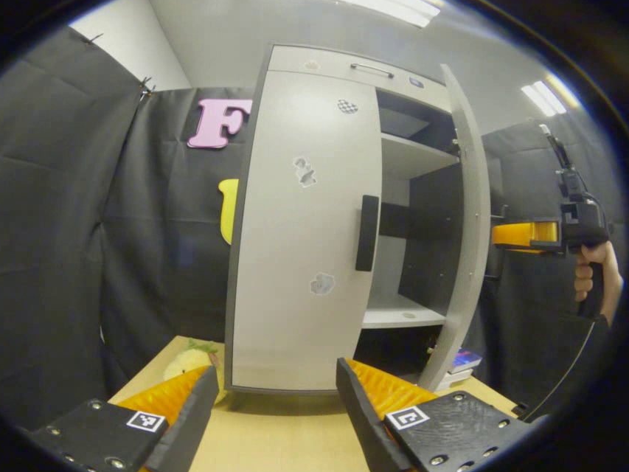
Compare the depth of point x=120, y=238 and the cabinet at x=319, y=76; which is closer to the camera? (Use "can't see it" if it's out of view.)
The cabinet at x=319, y=76
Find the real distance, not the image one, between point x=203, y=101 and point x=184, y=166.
41.7 centimeters
